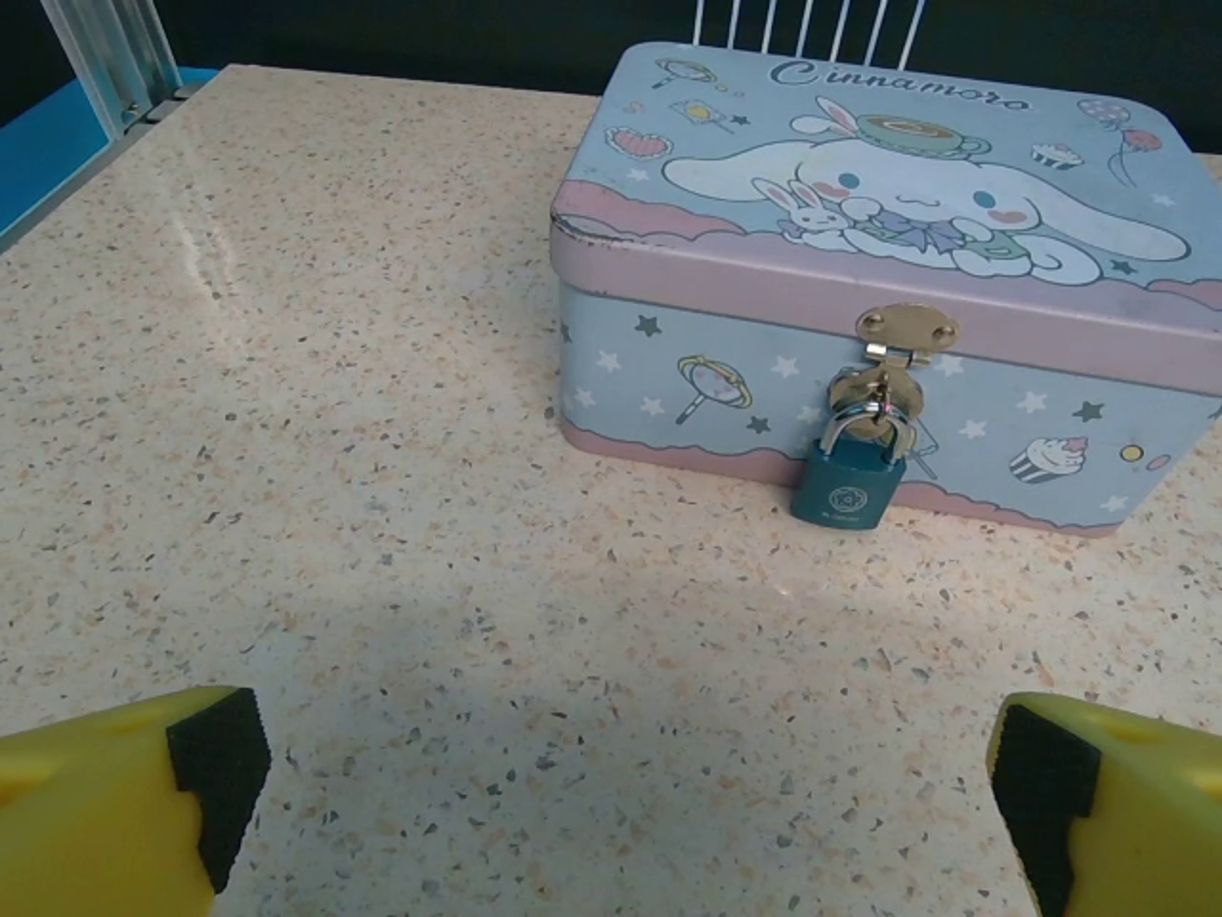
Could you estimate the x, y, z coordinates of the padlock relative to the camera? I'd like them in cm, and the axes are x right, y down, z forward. (6.3, 0.6, 19.6)
